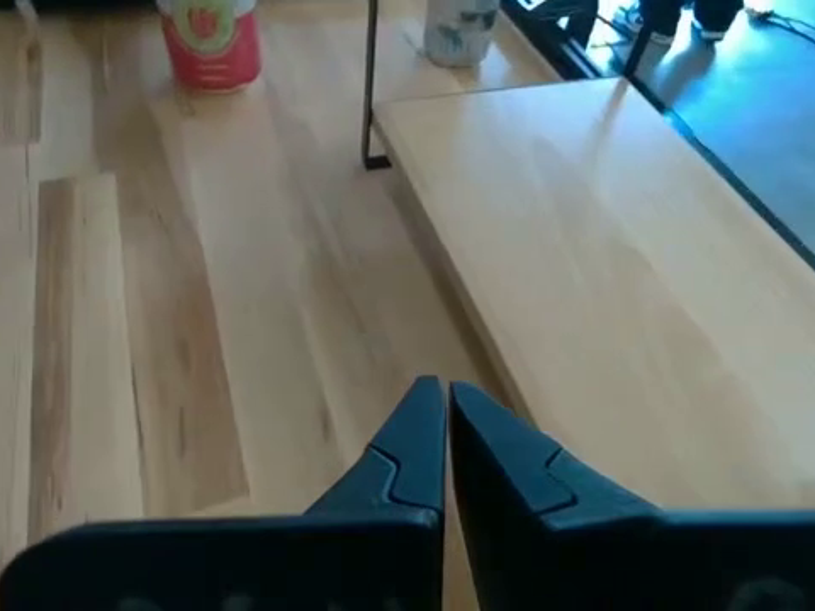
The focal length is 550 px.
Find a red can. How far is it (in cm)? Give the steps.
Location: (209, 26)
Opposite edges: (167, 45), (257, 45)
Size in pixels = 257 - 167 = 90 px
Physical size: about 6.2 cm
Depth = focal length * physical size / size in pixels = 550 * 6.2 / 90 = 37.9 cm
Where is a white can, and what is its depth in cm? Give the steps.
Location: (457, 39)
Opposite edges: (425, 33), (491, 33)
Size in pixels = 491 - 425 = 66 px
Physical size: about 5.5 cm
Depth = focal length * physical size / size in pixels = 550 * 5.5 / 66 = 45.8 cm
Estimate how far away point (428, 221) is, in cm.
29.8
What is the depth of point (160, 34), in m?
0.453
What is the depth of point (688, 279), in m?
0.290
